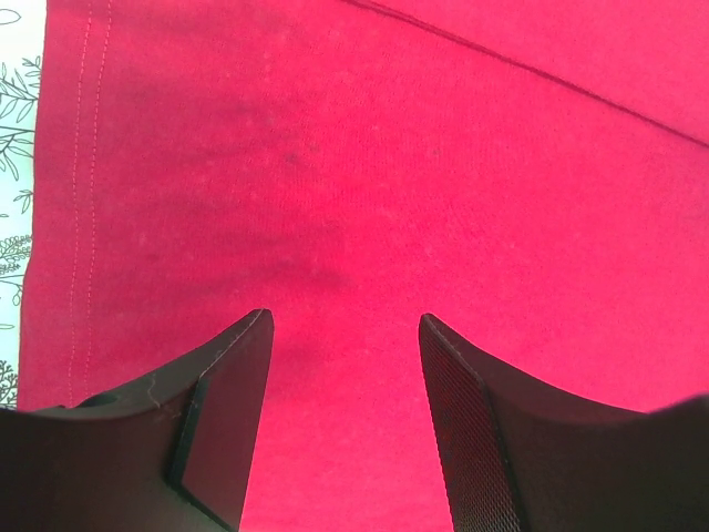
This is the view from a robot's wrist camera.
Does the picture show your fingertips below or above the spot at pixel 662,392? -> above
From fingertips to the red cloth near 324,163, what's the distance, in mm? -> 69
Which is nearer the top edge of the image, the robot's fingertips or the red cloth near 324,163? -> the red cloth near 324,163
